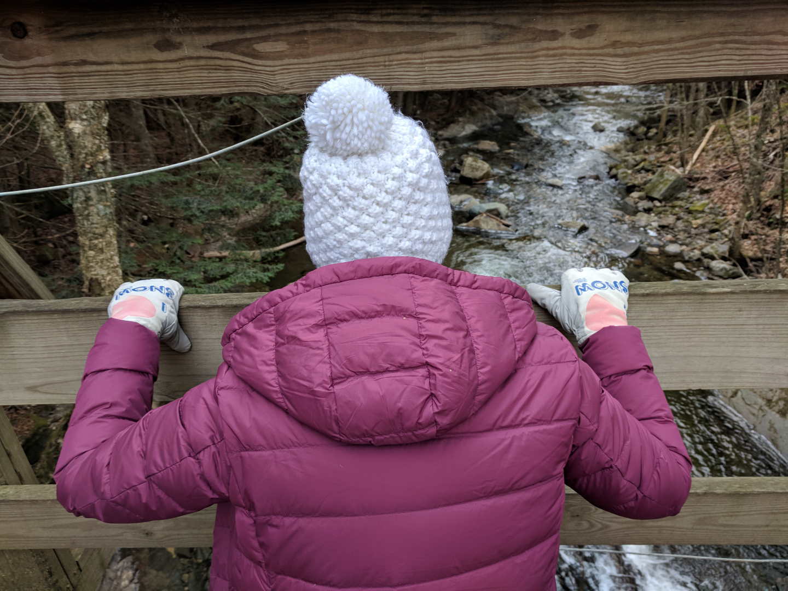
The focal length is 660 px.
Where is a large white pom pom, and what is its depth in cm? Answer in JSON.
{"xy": [348, 116], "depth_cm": 91.8}
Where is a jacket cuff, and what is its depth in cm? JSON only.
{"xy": [123, 348], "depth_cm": 102.5}
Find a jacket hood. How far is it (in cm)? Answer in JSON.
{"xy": [381, 347], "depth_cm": 80.9}
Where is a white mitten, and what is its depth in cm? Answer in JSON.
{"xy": [585, 300], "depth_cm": 105.3}
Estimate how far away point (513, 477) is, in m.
0.89
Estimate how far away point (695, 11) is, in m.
0.93
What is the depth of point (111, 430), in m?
0.97
